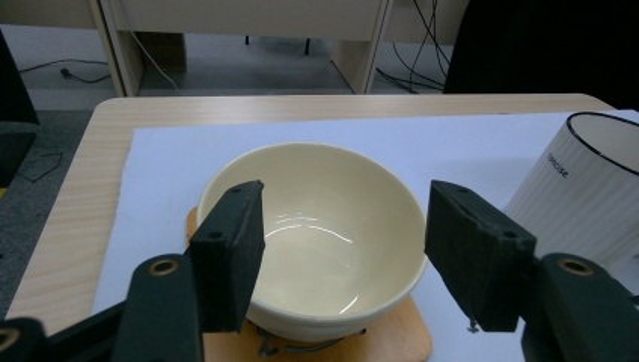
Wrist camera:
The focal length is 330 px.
The camera sees the point at (294, 101) at a depth of 435mm.
The point at (347, 222) appears at a camera distance of 228mm.
In camera coordinates, the point at (457, 204) has a depth of 86mm.
The point at (430, 35) sits 1620mm from the camera.
Looking at the point at (275, 340) and the point at (380, 82), the one further back is the point at (380, 82).
